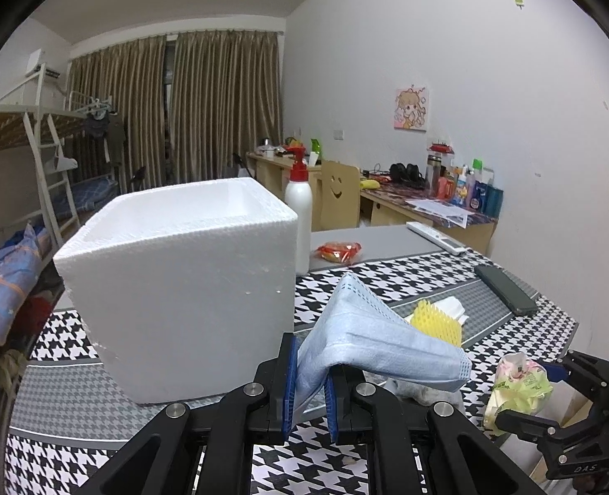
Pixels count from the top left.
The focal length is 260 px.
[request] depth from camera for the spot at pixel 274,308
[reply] About 7 inches.
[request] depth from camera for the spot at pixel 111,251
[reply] About 5 inches.
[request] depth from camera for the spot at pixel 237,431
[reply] About 2 inches.
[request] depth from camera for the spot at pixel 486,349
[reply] About 10 inches.
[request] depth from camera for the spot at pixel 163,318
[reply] About 6 inches.
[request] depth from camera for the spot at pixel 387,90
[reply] About 61 inches.
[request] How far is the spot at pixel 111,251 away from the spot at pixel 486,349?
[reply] Best guess: 16 inches.
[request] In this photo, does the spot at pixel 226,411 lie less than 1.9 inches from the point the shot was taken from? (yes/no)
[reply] No.
